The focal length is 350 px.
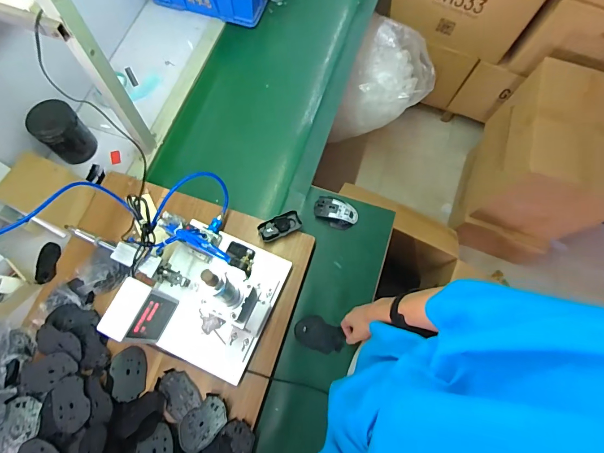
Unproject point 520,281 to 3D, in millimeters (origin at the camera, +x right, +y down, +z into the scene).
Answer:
(1027, 263, 1736)

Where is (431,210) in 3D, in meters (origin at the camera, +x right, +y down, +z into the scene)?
(0.679, -0.087, 1.915)

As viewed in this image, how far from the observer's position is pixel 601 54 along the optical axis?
4.360 feet

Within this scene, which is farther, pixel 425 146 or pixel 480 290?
pixel 425 146

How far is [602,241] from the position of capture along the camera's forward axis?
5.900 feet

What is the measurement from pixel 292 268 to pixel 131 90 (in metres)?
0.755

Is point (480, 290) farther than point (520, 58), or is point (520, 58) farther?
point (520, 58)

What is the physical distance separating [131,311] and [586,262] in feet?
6.697

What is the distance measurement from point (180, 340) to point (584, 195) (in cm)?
132.3

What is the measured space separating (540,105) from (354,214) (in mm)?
900

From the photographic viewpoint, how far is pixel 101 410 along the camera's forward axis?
72.0 centimetres

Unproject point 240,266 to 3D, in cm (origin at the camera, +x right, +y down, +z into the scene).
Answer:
(-9.7, 6.2, 53.8)

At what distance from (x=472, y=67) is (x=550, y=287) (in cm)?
110.7

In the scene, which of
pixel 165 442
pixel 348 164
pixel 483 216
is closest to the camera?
pixel 165 442

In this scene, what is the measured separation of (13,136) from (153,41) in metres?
0.538

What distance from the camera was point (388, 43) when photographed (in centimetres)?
134.0

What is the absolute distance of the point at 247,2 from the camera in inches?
42.17

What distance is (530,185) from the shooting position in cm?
126.5

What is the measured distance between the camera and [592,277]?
1.784 metres

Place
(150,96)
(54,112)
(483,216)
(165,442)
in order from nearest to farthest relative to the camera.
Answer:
(165,442), (54,112), (150,96), (483,216)

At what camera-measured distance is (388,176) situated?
1929mm

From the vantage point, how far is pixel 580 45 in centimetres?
135.0

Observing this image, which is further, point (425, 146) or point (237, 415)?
point (425, 146)
